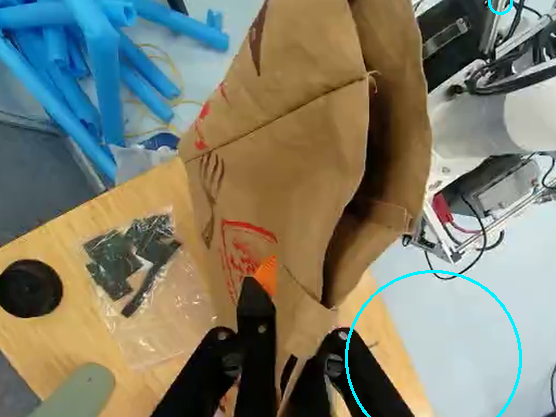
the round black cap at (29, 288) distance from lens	0.38 metres
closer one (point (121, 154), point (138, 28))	point (121, 154)
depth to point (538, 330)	1.27 metres
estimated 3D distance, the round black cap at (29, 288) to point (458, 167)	0.81 metres
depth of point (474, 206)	0.68 metres
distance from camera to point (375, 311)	0.43 metres
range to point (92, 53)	0.64 metres
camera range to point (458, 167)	0.56 metres
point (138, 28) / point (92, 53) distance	0.48 metres
